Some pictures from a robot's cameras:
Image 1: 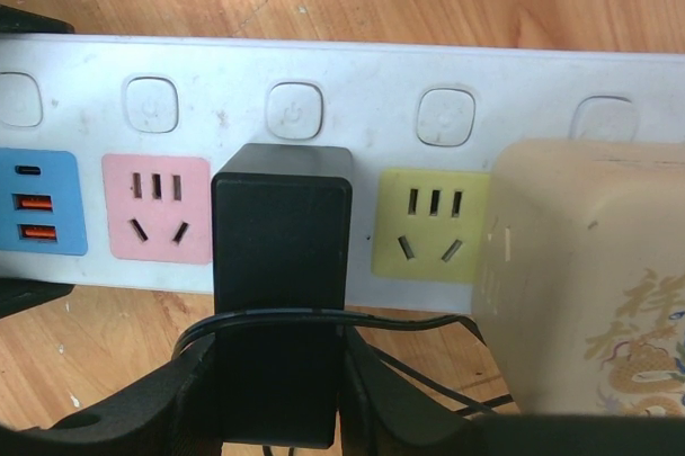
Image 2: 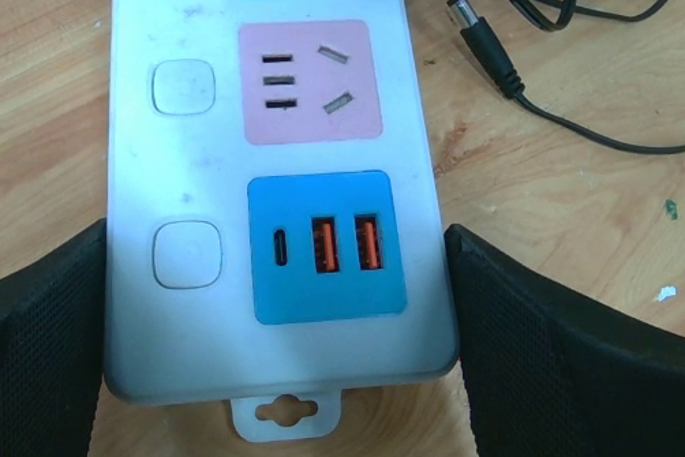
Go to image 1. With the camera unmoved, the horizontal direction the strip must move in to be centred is left.
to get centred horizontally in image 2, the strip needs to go right.
